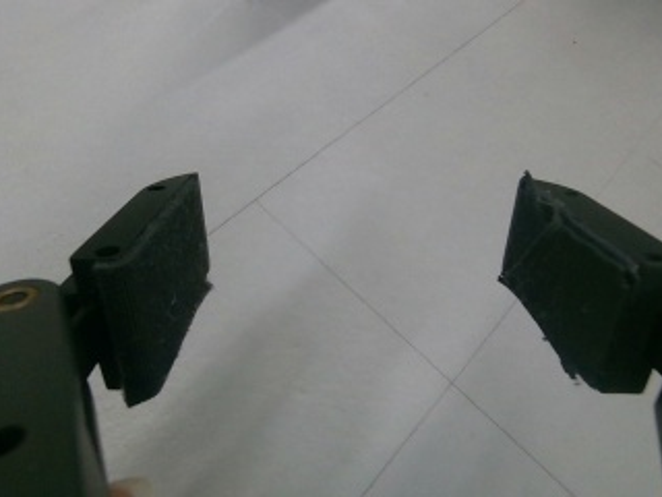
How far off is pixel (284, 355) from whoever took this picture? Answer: 13.9 cm
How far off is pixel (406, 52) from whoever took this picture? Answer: 21.1 cm
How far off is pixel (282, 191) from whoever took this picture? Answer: 16.7 cm
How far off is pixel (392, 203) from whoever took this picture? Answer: 17.0 cm
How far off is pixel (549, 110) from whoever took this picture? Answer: 20.5 cm
